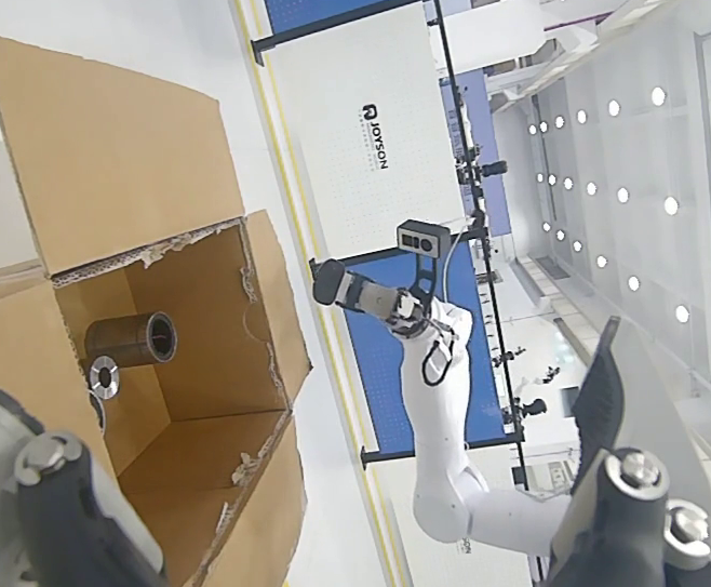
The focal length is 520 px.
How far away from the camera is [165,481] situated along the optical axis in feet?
1.58

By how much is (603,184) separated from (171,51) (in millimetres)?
6502

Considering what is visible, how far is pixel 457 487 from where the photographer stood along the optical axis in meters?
0.78

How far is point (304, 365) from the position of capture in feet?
2.21

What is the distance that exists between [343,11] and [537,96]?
5.22 metres

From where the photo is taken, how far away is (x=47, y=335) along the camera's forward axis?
26.8 cm

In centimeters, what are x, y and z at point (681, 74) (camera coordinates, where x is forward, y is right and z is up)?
(542.0, 348.5, 234.8)

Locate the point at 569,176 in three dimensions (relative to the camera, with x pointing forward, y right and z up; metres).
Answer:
(7.262, 3.024, 1.644)

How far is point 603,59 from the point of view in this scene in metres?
6.68

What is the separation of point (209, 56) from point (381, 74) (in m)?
1.01

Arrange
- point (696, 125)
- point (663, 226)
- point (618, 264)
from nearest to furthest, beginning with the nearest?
point (696, 125)
point (663, 226)
point (618, 264)

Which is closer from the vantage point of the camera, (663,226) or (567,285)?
(663,226)

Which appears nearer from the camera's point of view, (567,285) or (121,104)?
(121,104)

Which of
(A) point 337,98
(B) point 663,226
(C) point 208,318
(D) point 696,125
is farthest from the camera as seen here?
(B) point 663,226

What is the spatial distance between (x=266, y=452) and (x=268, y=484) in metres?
0.03

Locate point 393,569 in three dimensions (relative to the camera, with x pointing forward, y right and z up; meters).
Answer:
(3.807, 0.288, -2.068)

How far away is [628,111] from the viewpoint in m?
6.38

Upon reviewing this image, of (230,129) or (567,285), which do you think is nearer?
(230,129)

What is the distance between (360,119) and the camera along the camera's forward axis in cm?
308.5

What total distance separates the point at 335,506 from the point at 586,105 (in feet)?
21.35

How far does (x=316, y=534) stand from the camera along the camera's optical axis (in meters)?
2.74

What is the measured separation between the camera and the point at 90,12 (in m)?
1.65

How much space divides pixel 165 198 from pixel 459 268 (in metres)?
2.99
